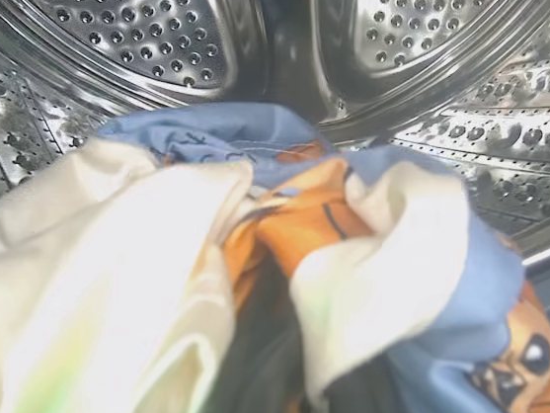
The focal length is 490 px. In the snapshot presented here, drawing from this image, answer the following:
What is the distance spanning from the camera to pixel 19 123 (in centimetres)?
31.0

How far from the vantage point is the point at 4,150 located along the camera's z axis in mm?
294

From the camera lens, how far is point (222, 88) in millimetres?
379

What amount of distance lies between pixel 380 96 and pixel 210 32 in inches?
5.52

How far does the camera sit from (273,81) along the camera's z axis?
376 mm

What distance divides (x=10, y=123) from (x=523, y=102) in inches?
12.80

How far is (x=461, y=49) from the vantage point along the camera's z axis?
342mm

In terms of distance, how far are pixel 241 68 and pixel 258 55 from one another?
0.02 m

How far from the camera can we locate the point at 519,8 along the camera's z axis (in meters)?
0.31

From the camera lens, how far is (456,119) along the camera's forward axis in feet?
1.10

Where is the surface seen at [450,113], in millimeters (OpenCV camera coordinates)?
(130, -69, 342)

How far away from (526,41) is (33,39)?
0.34 meters

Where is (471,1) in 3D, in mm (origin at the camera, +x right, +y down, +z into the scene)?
(142, -148, 325)

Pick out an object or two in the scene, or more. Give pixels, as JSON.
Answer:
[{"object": "clothes", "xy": [102, 316]}]

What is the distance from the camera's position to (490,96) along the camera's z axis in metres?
0.32
